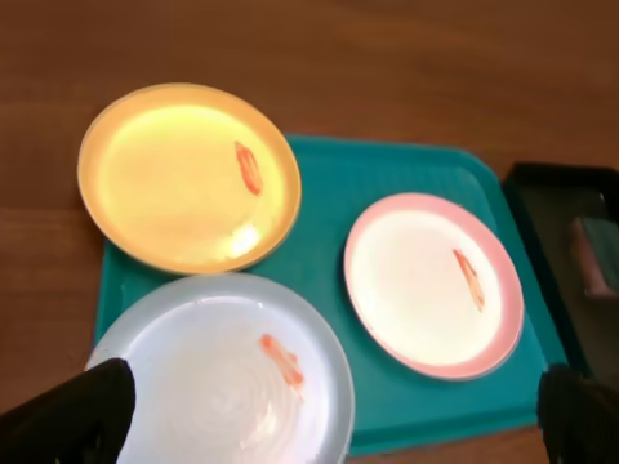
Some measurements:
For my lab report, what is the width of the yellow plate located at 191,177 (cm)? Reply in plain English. 18.4 centimetres or so.
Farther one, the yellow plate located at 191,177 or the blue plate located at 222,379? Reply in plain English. My answer is the yellow plate.
